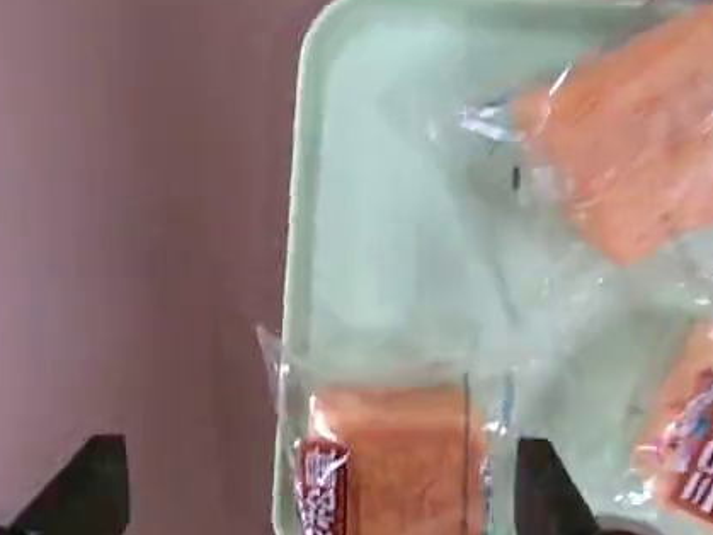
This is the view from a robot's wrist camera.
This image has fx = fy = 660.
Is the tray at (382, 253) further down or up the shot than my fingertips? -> The tray at (382, 253) is further up in the shot.
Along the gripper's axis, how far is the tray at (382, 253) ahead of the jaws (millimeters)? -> Roughly 138mm.
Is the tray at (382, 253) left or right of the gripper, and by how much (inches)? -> Should be 0.6in to the right.
